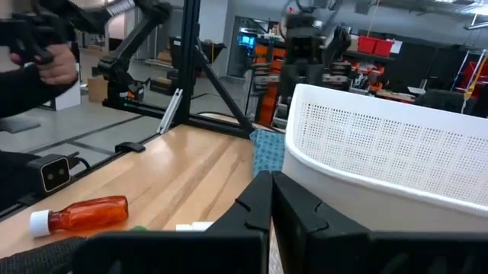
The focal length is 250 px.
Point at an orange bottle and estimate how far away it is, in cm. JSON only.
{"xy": [95, 213], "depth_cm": 32.2}
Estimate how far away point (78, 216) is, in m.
0.311
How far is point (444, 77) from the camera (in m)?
3.173
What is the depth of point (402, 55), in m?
3.255
